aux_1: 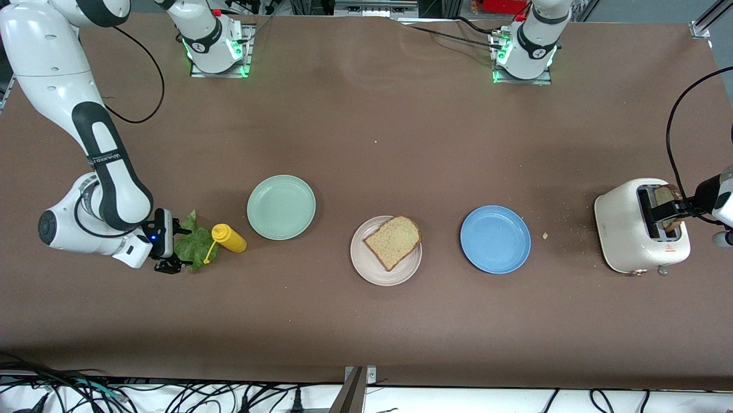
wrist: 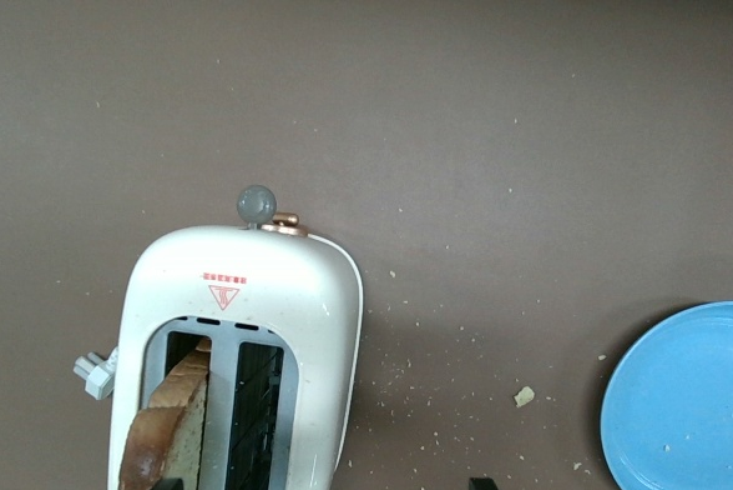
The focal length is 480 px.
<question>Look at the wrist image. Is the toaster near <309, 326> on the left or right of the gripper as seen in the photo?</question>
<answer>Left.</answer>
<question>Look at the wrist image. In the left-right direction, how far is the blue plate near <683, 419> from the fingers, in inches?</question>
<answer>Right by 11.5in.</answer>
